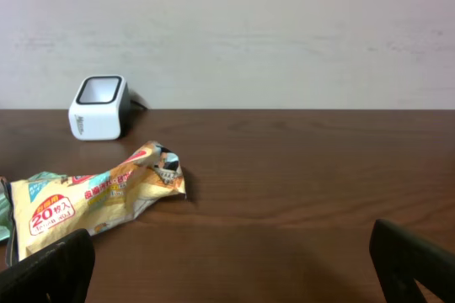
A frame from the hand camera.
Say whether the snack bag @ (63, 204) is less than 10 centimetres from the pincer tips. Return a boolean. false
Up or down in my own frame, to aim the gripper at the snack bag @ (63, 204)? down
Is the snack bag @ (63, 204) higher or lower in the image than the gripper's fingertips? higher
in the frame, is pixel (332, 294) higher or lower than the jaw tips lower
